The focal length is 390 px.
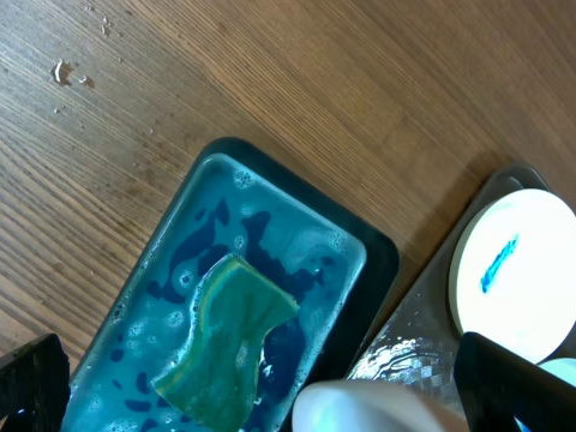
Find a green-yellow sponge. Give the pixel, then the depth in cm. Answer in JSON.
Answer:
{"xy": [226, 342], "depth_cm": 28.2}

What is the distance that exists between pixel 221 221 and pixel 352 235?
11.8 cm

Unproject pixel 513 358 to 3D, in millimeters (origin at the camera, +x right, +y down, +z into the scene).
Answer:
(45, 29, 80)

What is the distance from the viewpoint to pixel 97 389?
0.272 meters

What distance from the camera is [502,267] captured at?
0.416m

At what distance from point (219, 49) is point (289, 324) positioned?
0.745 ft

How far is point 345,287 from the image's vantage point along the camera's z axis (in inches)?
13.60

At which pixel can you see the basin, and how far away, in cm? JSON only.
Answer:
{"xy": [166, 259], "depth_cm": 28.6}

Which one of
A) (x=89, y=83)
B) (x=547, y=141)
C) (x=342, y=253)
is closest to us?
(x=89, y=83)

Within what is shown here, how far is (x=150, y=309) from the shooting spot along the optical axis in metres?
0.283

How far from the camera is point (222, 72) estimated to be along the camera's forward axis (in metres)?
0.298

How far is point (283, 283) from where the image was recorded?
0.323 m

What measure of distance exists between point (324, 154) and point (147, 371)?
223 mm

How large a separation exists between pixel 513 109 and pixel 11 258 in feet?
1.546

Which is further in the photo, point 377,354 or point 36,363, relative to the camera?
point 377,354

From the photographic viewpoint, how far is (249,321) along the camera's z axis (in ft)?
0.948

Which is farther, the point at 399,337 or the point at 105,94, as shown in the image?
the point at 399,337

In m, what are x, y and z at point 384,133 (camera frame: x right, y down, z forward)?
(0.086, -0.074, 0.357)

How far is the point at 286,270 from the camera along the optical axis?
0.323 m
